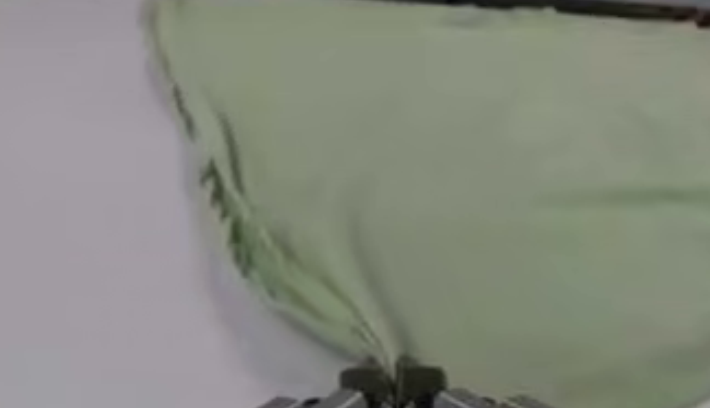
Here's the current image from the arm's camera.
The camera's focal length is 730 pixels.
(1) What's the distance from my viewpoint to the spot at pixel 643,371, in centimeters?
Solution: 27
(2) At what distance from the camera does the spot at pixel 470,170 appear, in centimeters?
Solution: 36
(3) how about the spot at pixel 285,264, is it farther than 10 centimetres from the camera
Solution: yes
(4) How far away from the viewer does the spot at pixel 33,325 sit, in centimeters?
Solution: 25
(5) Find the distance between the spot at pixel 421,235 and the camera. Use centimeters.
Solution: 31
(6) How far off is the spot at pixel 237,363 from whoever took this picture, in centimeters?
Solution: 25
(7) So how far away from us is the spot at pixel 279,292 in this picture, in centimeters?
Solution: 27
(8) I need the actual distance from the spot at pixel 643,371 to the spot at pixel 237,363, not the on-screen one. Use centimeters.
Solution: 15
